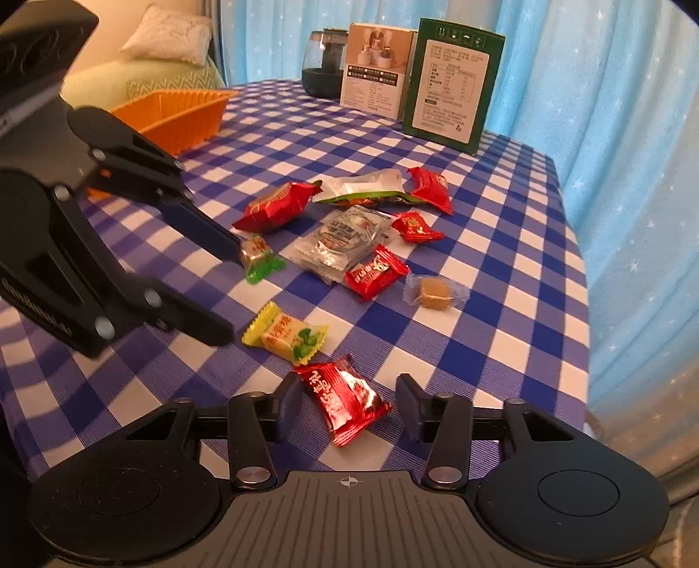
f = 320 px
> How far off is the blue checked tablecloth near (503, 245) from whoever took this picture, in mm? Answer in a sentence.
The blue checked tablecloth near (503, 245) appears at a camera distance of 288 millimeters.
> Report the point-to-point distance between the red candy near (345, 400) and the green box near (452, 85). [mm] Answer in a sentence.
The distance from the red candy near (345, 400) to the green box near (452, 85) is 462 millimeters.
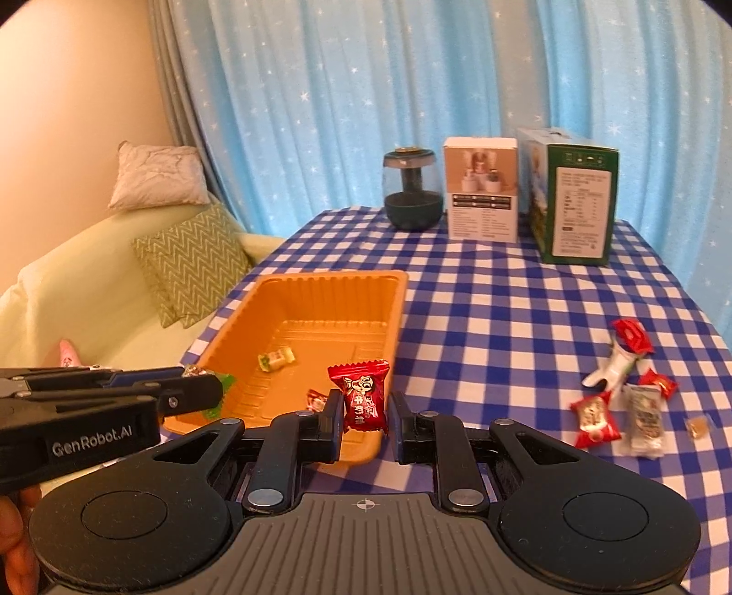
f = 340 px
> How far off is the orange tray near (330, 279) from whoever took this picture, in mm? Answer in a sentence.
The orange tray near (330, 279) appears at a camera distance of 458 millimeters.
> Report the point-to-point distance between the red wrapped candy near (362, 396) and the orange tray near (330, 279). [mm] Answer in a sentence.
The distance from the red wrapped candy near (362, 396) to the orange tray near (330, 279) is 328 millimeters.
